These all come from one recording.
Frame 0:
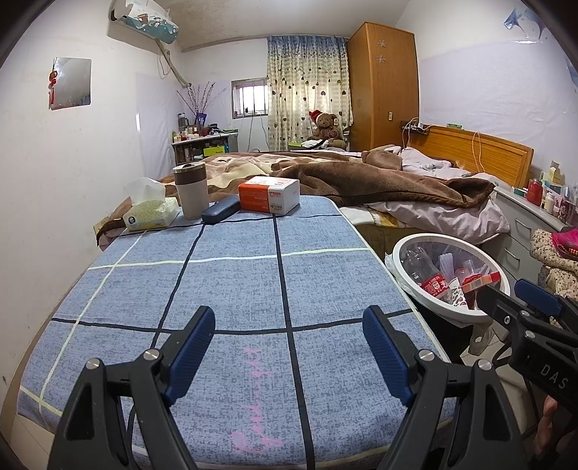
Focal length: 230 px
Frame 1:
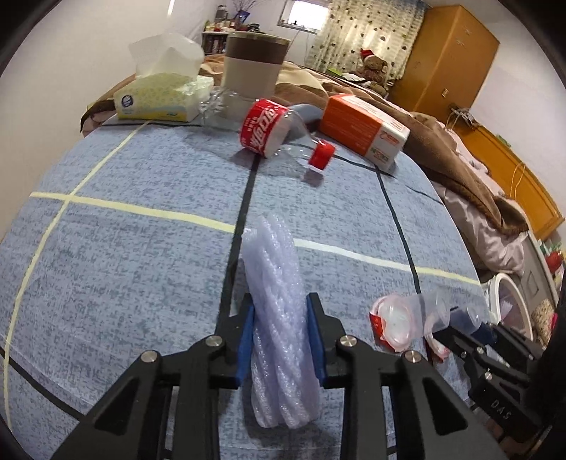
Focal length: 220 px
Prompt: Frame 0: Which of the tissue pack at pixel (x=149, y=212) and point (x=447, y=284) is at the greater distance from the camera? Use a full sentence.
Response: For the tissue pack at pixel (x=149, y=212) versus point (x=447, y=284), the deeper object is the tissue pack at pixel (x=149, y=212).

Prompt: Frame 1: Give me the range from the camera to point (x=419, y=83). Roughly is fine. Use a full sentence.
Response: Point (x=419, y=83) is at a depth of 128 centimeters.

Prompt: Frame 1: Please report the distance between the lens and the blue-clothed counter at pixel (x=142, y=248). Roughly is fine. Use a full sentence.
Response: From the lens, the blue-clothed counter at pixel (x=142, y=248) is about 12 centimeters away.

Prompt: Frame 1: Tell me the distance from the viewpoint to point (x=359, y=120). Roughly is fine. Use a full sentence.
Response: The depth of point (x=359, y=120) is 26 centimeters.

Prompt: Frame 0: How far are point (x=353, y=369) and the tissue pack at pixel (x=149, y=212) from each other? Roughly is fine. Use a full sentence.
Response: The distance from point (x=353, y=369) to the tissue pack at pixel (x=149, y=212) is 53 centimeters.

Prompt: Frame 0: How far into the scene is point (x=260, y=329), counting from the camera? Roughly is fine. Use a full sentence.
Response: Seen from the camera, point (x=260, y=329) lies at a depth of 23 centimeters.

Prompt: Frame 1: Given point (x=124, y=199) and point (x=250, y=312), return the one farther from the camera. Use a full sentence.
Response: In terms of distance to the camera, between point (x=124, y=199) and point (x=250, y=312) the larger belongs to point (x=124, y=199).

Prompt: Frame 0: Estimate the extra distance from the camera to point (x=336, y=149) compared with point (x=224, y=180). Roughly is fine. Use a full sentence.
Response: Seen from the camera, point (x=336, y=149) lies further off than point (x=224, y=180) by about 146 centimeters.

